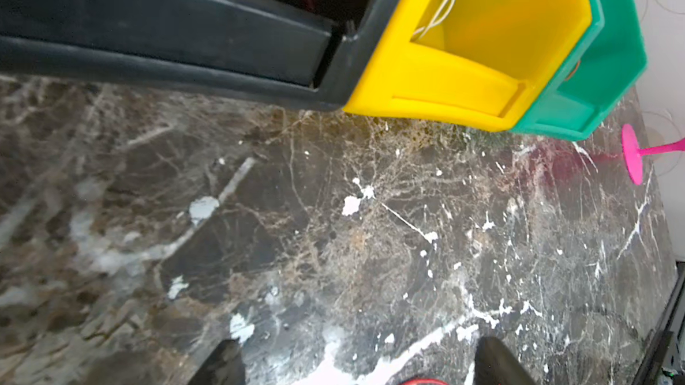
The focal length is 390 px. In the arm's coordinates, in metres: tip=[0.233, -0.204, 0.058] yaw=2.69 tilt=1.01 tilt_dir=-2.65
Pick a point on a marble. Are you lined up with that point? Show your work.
Marble: pixel (53, 231)
Where the gripper would land if lowered straight down: (257, 333)
Gap right in the image ≈ -0.060 m
Gap up in the image ≈ 0.029 m
Image right, in the arm's axes = (cos(yaw), sin(yaw)) = (cos(2.69), sin(2.69)) = (-0.900, 0.436)
Image up, in the arm's axes = (-sin(yaw), cos(yaw)) = (-0.436, -0.900)
Move = gap right × image right + gap up × image up = -0.060 × (-0.900, 0.436) + 0.029 × (-0.436, -0.900) = (0.041, -0.052) m
Goal = tip + move = (0.233, -0.204) + (0.041, -0.052) = (0.274, -0.256) m
Length of the move = √(0.041² + (-0.052)²) = 0.066 m
Lined up (within 0.02 m)? 0.066 ≥ 0.02, so no
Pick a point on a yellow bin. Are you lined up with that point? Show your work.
Yellow bin: pixel (473, 75)
Where the gripper would land if lowered straight down: (257, 333)
Gap right in the image ≈ 0.073 m
Gap up in the image ≈ 0.095 m
Image right, in the arm's axes = (cos(yaw), sin(yaw)) = (cos(2.69), sin(2.69)) = (-0.900, 0.436)
Image up, in the arm's axes = (-sin(yaw), cos(yaw)) = (-0.436, -0.900)
Move = gap right × image right + gap up × image up = 0.073 × (-0.900, 0.436) + 0.095 × (-0.436, -0.900) = (-0.107, -0.054) m
Goal = tip + move = (0.233, -0.204) + (-0.107, -0.054) = (0.126, -0.258) m
Length of the move = √((-0.107)² + (-0.054)²) = 0.120 m
Lined up (within 0.02 m)? 0.120 ≥ 0.02, so no
